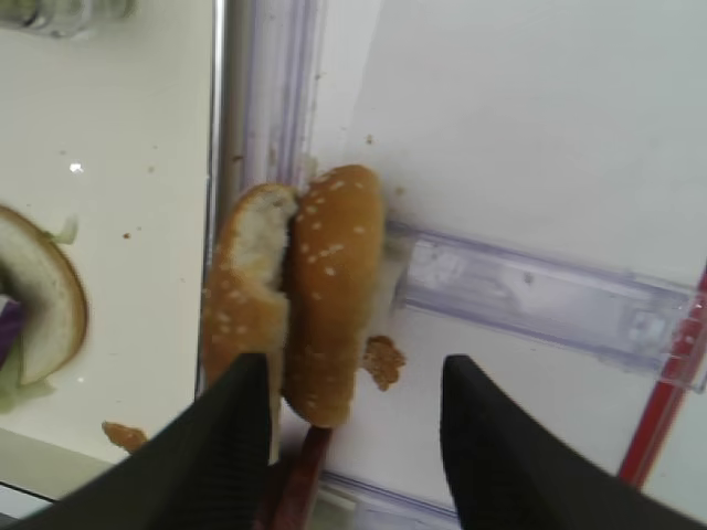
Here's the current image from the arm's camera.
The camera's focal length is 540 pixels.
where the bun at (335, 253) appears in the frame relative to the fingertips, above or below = above
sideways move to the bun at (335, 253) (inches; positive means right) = -0.2
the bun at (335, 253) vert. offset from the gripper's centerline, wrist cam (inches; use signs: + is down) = -0.8
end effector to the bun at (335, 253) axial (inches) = 1.3
